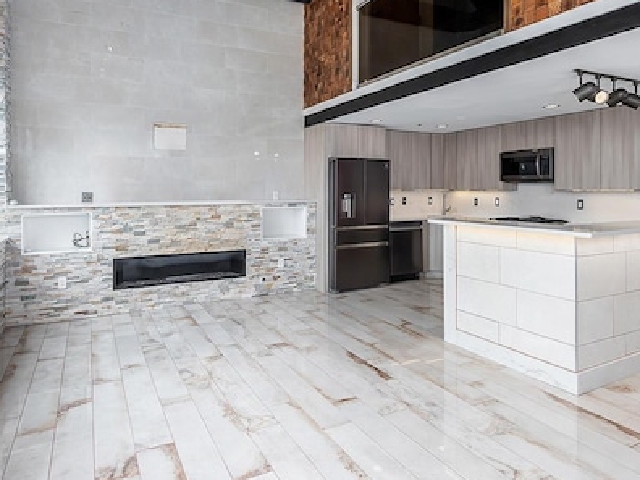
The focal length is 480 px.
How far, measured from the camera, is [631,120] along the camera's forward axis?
5.13 m

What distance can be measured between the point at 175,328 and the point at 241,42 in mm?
3983

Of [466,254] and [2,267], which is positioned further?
[2,267]

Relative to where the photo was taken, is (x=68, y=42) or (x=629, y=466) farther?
(x=68, y=42)

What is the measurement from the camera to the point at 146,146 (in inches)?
243

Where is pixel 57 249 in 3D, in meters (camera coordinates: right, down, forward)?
(-2.99, 0.10, 5.70)

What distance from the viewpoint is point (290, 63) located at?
702 centimetres

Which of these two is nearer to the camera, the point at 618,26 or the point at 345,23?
the point at 618,26

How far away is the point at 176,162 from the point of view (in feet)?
20.9

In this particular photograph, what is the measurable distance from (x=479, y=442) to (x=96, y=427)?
2.23 metres

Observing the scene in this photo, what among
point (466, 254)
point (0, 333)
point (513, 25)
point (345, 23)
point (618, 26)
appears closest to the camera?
point (618, 26)

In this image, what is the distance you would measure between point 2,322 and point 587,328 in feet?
17.8

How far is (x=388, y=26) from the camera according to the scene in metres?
5.15

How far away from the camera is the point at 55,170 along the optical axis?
5.72m

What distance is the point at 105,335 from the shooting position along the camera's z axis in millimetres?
4972

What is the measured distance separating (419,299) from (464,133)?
292cm

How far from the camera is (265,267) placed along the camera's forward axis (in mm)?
6675

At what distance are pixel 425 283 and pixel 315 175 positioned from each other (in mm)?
2311

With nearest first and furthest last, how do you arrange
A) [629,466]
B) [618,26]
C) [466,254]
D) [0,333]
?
[629,466], [618,26], [466,254], [0,333]

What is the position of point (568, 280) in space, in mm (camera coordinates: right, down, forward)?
(1748, 281, 3343)

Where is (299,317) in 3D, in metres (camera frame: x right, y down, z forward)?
(-0.21, 0.86, 5.49)

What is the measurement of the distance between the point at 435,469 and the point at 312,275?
15.3ft

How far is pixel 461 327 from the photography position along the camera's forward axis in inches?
170
